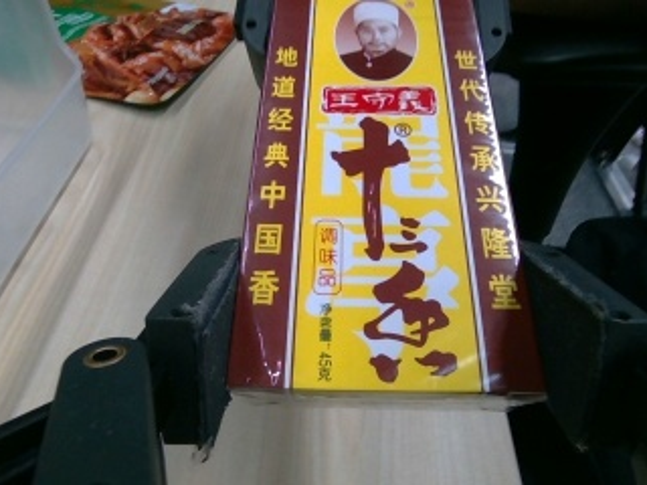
Depth of the spot at pixel (312, 249) from the viewer? Tell me briefly.
The spot at pixel (312, 249) sits 3.3 inches from the camera.
The spot at pixel (180, 233) vs the spot at pixel (316, 83): is the first one farther from the camera? Write 1 for yes and 0 for no.
1
distance camera the spot at pixel (237, 302)
Answer in a sentence.
The camera is separated from the spot at pixel (237, 302) by 3.2 inches.
Does the spot at pixel (508, 67) lie farther from the camera than the spot at pixel (73, 146)? Write 1 for yes and 0 for no.
1
So how far away from us is the spot at pixel (589, 184) in this picture? Answer in a sentence.
The distance between the camera and the spot at pixel (589, 184) comes out to 52.6 inches.
